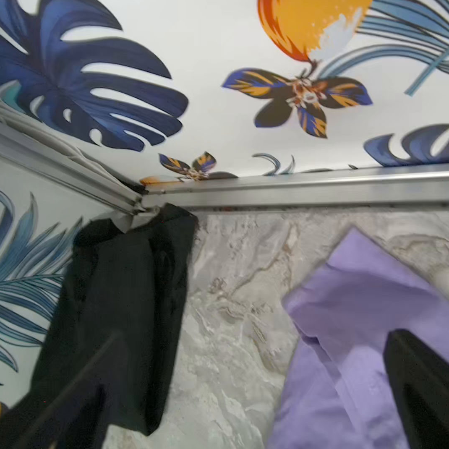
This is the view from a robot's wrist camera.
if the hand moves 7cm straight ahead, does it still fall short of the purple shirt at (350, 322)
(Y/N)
Y
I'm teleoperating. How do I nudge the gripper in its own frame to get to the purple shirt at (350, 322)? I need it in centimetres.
In the end effector's own frame, reaching the purple shirt at (350, 322) takes a move of 9cm right, 14cm down and 12cm forward.
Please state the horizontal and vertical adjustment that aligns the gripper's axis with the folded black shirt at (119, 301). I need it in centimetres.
It's 17cm left and 19cm down in the gripper's frame.
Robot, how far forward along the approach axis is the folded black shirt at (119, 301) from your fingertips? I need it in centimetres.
Close to 19cm.
